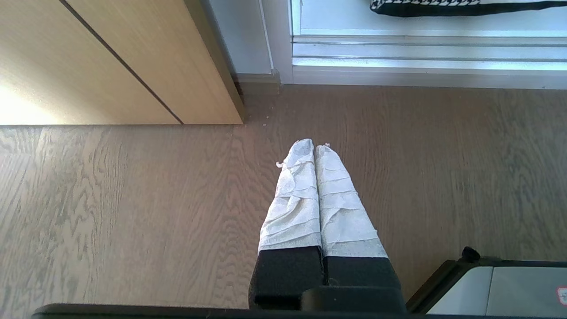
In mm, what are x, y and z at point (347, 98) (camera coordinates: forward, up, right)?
(747, 169, 164)

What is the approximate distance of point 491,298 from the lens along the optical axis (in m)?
0.372

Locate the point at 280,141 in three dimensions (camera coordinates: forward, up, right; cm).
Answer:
(71.9, 5.4, -0.8)

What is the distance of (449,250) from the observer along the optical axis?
24.71 inches

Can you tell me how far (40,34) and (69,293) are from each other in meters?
0.539

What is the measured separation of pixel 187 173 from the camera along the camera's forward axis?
2.311 feet

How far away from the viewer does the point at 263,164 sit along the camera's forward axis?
70.4 cm

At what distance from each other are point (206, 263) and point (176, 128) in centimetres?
34.4

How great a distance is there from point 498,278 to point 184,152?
2.154ft

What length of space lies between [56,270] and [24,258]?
0.088m

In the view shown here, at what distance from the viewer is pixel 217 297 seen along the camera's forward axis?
0.619 meters

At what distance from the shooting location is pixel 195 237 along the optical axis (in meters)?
0.659

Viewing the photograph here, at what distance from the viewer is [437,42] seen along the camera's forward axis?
70.1 cm

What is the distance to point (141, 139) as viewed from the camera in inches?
28.94

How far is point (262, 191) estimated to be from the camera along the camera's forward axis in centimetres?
68.4

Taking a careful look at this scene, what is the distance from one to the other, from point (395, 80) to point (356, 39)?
0.143 m

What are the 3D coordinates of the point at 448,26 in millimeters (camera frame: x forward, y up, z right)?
(698, 333, 400)

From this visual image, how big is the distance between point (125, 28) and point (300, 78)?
0.433m
